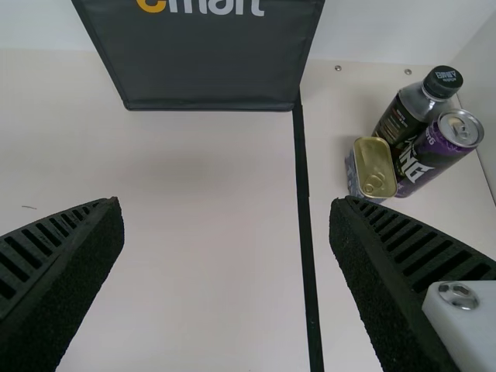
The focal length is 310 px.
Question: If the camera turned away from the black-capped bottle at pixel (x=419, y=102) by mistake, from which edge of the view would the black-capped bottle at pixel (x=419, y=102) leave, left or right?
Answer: right

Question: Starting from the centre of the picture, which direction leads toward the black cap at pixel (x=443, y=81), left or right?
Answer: right

